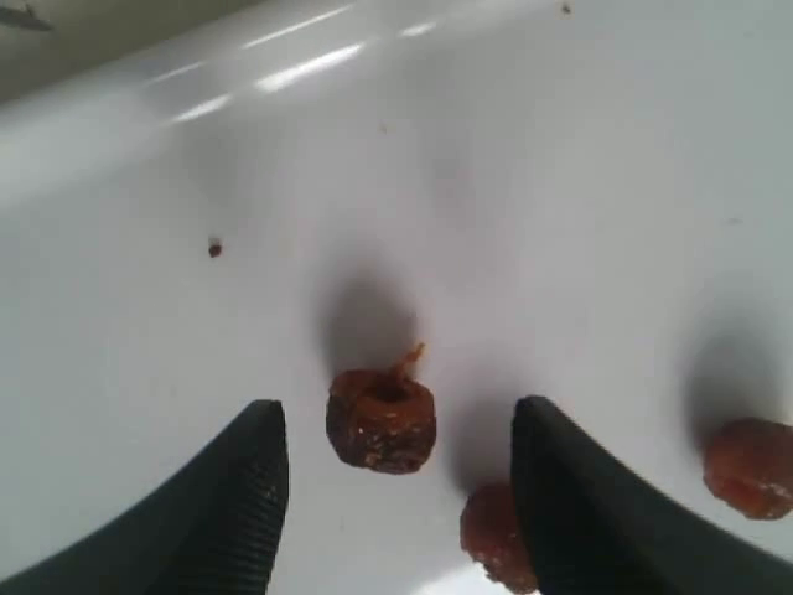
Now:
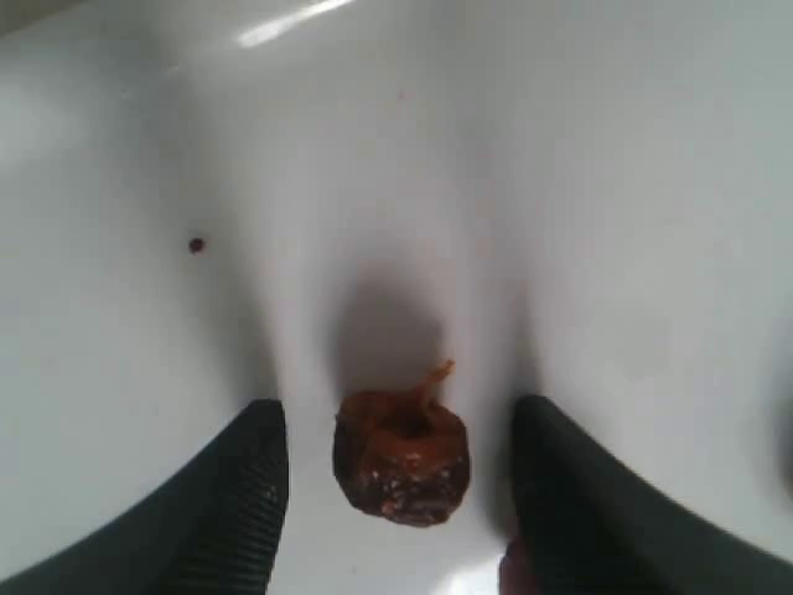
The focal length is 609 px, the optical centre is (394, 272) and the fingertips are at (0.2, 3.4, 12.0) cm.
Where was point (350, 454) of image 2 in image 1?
[340, 416]
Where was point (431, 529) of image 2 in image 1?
[406, 476]
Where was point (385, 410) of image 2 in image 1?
[369, 382]
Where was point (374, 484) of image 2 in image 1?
[360, 438]
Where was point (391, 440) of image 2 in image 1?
[373, 404]
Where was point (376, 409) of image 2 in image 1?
[361, 382]
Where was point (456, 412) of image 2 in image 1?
[426, 385]
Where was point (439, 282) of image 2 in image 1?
[414, 278]
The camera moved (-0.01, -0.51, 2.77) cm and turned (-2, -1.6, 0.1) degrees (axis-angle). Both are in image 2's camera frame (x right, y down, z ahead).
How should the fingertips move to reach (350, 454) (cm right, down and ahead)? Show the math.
Same point in image 1: (340, 416)
Lens distortion: small
Corrected for the turn = (340, 416) rotated by (2, 1.6, -0.1) degrees = (358, 394)
Disparity in y = 394 - 454 = -60 px
Pixels from centre = 394 - 272 = 122 px
Depth = (focal length * move down - pixels from centre * move ahead) / disparity = (609 * (-0.51) - 122 * 2.77) / (-60) = (-310.59 - 337.94) / (-60) = -648.53 / (-60) = 10.8 cm
Right of the camera = (x - centre x) * depth / focal length = (350 - 394) * 10.8 / 609 = -0.8 cm
Down from the camera = (y - centre y) * depth / focal length = (454 - 272) * 10.8 / 609 = 3.2 cm
From the fingertips = (right, down, depth) - fingertips = (-0.8, 3.2, 10.8) - (0.2, 3.4, 12.0) = (-1.0, -0.2, -1.2) cm
Between the fingers? yes
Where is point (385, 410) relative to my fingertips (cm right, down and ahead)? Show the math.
Same point in image 1: (369, 382)
Lens distortion: small
Corrected for the turn = (369, 382) rotated by (2, 1.6, -0.1) degrees = (386, 360)
Disparity in y = 360 - 410 = -50 px
Pixels from centre = 360 - 272 = 88 px
Depth = (focal length * move down - pixels from centre * move ahead) / disparity = (609 * (-0.51) - 88 * 2.77) / (-50) = (-310.59 - 243.76) / (-50) = -554.35 / (-50) = 11.1 cm
Right of the camera = (x - centre x) * depth / focal length = (385 - 394) * 11.1 / 609 = -0.2 cm
Down from the camera = (y - centre y) * depth / focal length = (410 - 272) * 11.1 / 609 = 2.5 cm
From the fingertips = (right, down, depth) - fingertips = (-0.2, 2.5, 11.1) - (0.2, 3.4, 12.0) = (-0.4, -0.9, -0.9) cm
Between the fingers? maybe
